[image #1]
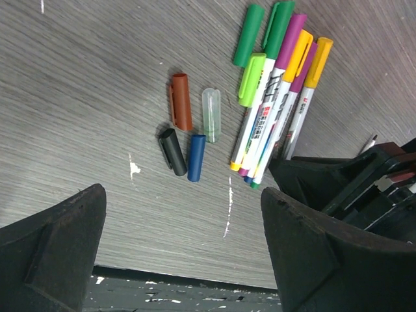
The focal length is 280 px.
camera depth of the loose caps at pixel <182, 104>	20.1 cm.
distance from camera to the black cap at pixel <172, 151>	21.6 cm.
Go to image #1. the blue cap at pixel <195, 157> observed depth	22.7 cm.
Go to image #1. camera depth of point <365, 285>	6.5 cm.
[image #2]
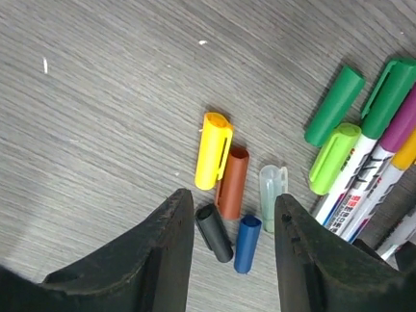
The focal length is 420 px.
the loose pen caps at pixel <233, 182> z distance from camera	21.5 cm.
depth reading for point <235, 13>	17.3 cm.
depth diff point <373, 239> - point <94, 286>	19.1 cm.
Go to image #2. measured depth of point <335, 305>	5.5 cm.
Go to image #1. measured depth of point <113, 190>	21.9 cm.
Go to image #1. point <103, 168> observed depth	20.6 cm.
